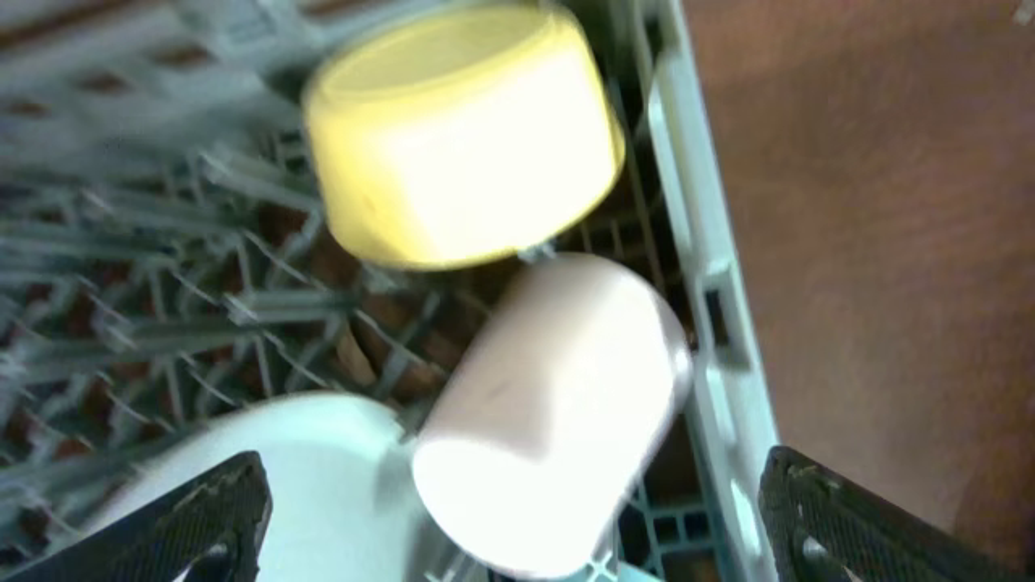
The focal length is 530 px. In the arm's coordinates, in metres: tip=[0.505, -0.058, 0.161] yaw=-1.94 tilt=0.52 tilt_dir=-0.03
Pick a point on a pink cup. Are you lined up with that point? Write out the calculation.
Pink cup: at (550, 403)
Where the gripper would land: (547, 426)
Offset right in the picture ≈ 0.000 m
Offset up in the picture ≈ 0.005 m
Picture right, in the arm's axes = (cos(yaw), sin(yaw)) = (cos(-1.94), sin(-1.94)) = (-0.361, -0.933)
Picture up, in the arm's axes = (-sin(yaw), cos(yaw)) = (0.933, -0.361)
Move = offset right · picture right + offset up · picture up = 0.000 · (-0.361, -0.933) + 0.005 · (0.933, -0.361) = (0.005, -0.002) m
New position = tip + move = (0.505, -0.058) + (0.005, -0.002) = (0.510, -0.060) m
Distance to move = √(0.005² + (-0.002)²) = 0.005 m
Lined up (within 0.02 m)? 0.005 < 0.02, so yes
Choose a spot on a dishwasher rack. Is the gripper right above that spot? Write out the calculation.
Dishwasher rack: at (696, 243)
Where the gripper would land: (547, 426)
Offset right in the picture ≈ 0.041 m
Offset up in the picture ≈ 0.050 m
Picture right, in the arm's axes = (cos(yaw), sin(yaw)) = (cos(-1.94), sin(-1.94)) = (-0.361, -0.933)
Picture up, in the arm's axes = (-sin(yaw), cos(yaw)) = (0.933, -0.361)
Move = offset right · picture right + offset up · picture up = 0.041 · (-0.361, -0.933) + 0.050 · (0.933, -0.361) = (0.032, -0.056) m
New position = tip + move = (0.505, -0.058) + (0.032, -0.056) = (0.537, -0.114) m
Distance to move = √(0.032² + (-0.056)²) = 0.064 m
Lined up (within 0.02 m)? 0.064 ≥ 0.02, so no
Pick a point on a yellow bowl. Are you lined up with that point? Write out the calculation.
Yellow bowl: at (461, 131)
Where the gripper would land: (547, 426)
Offset right in the picture ≈ -0.024 m
Offset up in the picture ≈ 0.080 m
Picture right, in the arm's axes = (cos(yaw), sin(yaw)) = (cos(-1.94), sin(-1.94)) = (-0.361, -0.933)
Picture up, in the arm's axes = (-sin(yaw), cos(yaw)) = (0.933, -0.361)
Move = offset right · picture right + offset up · picture up = -0.024 · (-0.361, -0.933) + 0.080 · (0.933, -0.361) = (0.083, -0.006) m
New position = tip + move = (0.505, -0.058) + (0.083, -0.006) = (0.588, -0.064) m
Distance to move = √(0.083² + (-0.006)²) = 0.083 m
Lined up (within 0.02 m)? 0.083 ≥ 0.02, so no
